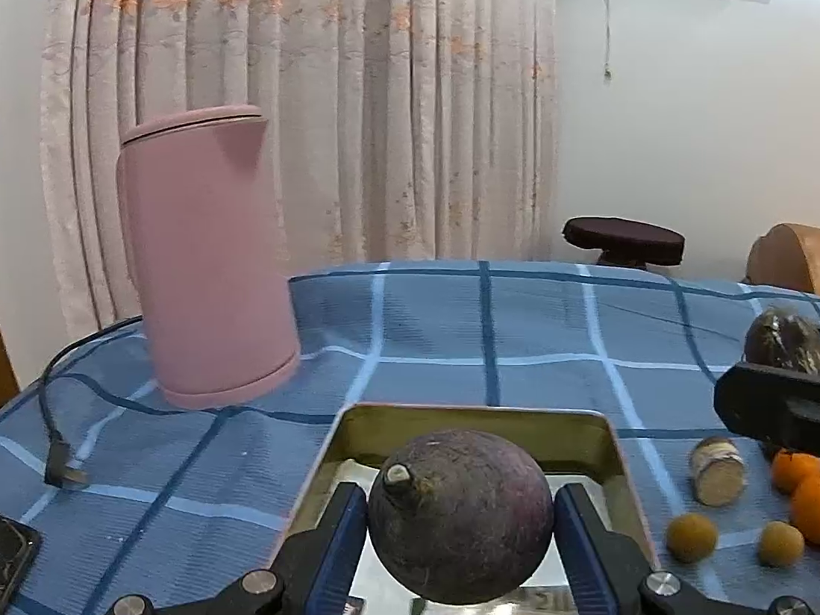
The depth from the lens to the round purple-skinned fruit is 4.1 inches.
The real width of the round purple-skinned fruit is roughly 1.8 inches.
